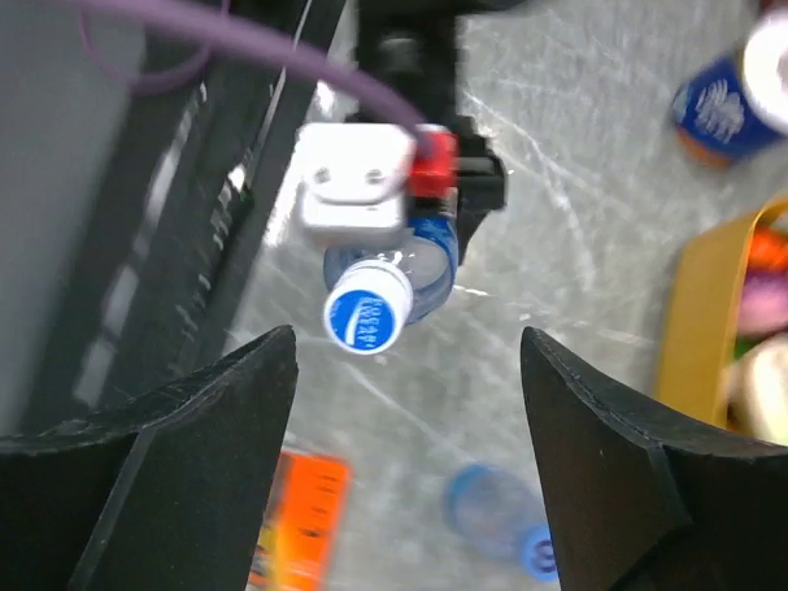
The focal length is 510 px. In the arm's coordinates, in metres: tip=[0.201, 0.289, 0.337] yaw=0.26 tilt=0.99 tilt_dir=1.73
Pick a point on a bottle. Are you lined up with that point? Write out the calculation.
Bottle: pixel (491, 509)
Going straight down, the gripper lands at: (396, 338)
Error right in the image: about 0.087 m
Error up in the image: about -0.130 m
Image right, in the arm's axes = (cos(yaw), sin(yaw)) = (cos(0.26), sin(0.26)) = (0.966, 0.257)
Image up, in the arm's axes = (-sin(yaw), cos(yaw)) = (-0.257, 0.966)
Move = error right * image right + error up * image up = 0.087 * (0.966, 0.257) + (-0.130) * (-0.257, 0.966) = (0.117, -0.103) m
New position = tip + move = (0.201, 0.289) + (0.117, -0.103) = (0.318, 0.186) m
Distance to move = sqrt(0.117^2 + (-0.103)^2) = 0.156 m
Lined up (within 0.02 m)? 0.156 >= 0.02, so no
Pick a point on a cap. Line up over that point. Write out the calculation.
Cap: pixel (368, 308)
Going straight down, the gripper lands at: (396, 338)
Error right in the image: about -0.011 m
Error up in the image: about 0.011 m
Image right, in the arm's axes = (cos(yaw), sin(yaw)) = (cos(0.26), sin(0.26)) = (0.966, 0.257)
Image up, in the arm's axes = (-sin(yaw), cos(yaw)) = (-0.257, 0.966)
Move = error right * image right + error up * image up = -0.011 * (0.966, 0.257) + 0.011 * (-0.257, 0.966) = (-0.013, 0.008) m
New position = tip + move = (0.201, 0.289) + (-0.013, 0.008) = (0.188, 0.297) m
Distance to move = sqrt((-0.013)^2 + 0.008^2) = 0.015 m
Already lined up (within 0.02 m)? 0.015 < 0.02, so yes
